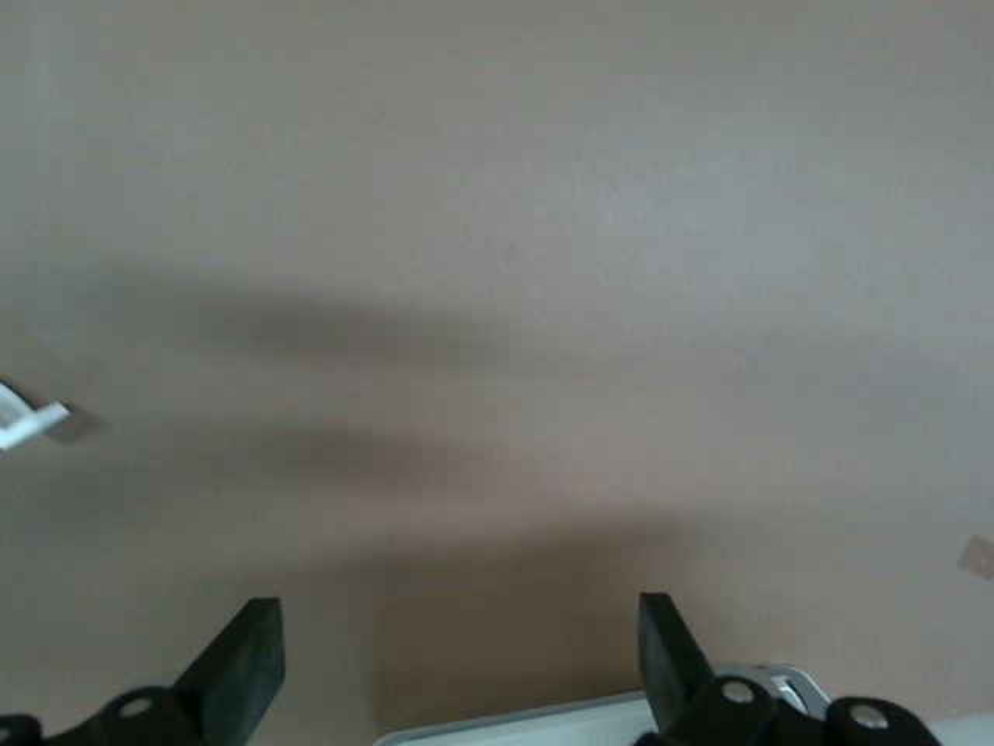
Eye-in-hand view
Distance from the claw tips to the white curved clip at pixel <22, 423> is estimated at 289 millimeters.
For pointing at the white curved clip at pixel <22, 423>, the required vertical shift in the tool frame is up.
